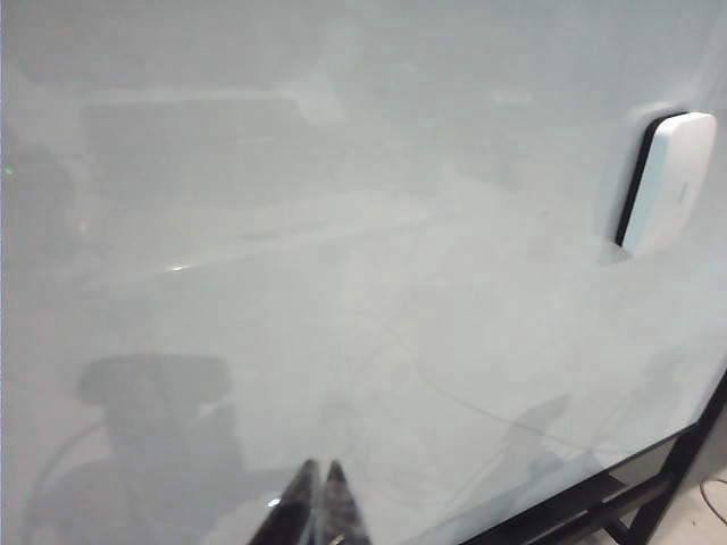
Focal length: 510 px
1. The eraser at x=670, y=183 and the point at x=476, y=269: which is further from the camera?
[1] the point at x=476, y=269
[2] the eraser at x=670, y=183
2
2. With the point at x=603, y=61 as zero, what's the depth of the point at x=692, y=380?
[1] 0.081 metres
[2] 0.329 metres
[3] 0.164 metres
2
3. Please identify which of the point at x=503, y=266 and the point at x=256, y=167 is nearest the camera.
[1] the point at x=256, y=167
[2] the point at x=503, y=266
1
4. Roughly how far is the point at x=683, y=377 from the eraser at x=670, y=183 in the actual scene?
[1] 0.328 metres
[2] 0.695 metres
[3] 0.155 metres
1
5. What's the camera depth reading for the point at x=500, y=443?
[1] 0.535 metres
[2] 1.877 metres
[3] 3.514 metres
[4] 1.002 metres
1
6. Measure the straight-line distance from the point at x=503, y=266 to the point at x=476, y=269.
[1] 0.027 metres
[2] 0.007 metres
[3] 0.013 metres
1
